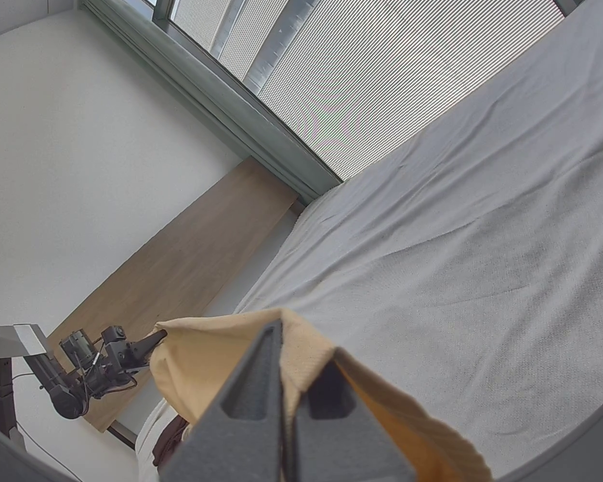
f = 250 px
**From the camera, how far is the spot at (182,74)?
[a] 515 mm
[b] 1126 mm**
[b]

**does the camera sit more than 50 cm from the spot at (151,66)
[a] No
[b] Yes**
[b]

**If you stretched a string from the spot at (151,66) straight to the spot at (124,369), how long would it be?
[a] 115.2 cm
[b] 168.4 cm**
[b]

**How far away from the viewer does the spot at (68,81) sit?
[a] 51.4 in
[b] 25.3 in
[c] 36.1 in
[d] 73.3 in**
[c]

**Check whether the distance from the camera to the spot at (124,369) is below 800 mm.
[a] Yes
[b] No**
[a]

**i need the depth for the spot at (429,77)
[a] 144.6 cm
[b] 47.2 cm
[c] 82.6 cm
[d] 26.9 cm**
[c]

